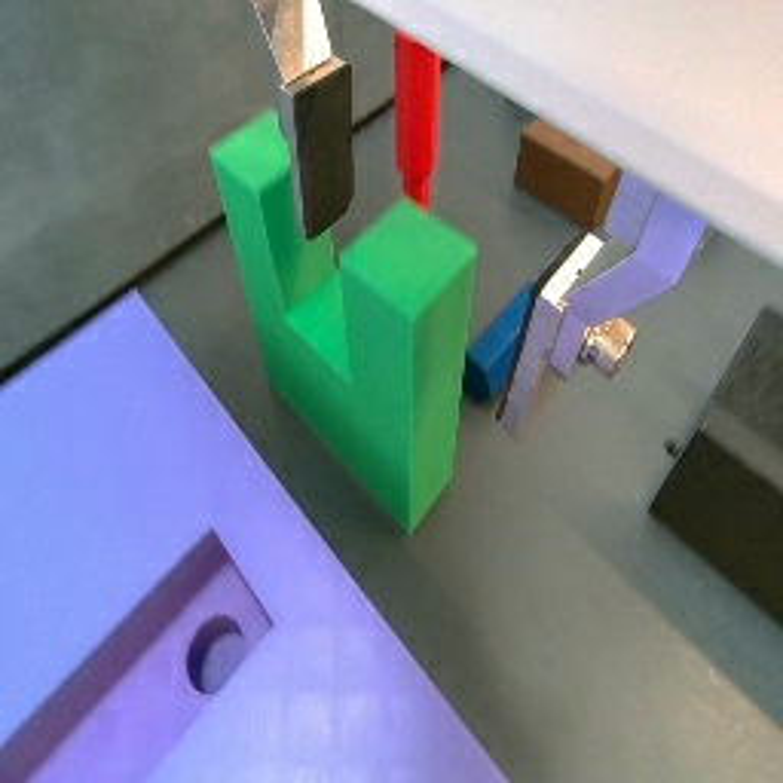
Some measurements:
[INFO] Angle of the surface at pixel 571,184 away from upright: 2 deg
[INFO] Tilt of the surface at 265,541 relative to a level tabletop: 0 deg
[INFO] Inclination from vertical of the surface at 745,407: 35 deg
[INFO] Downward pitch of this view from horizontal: 51 deg
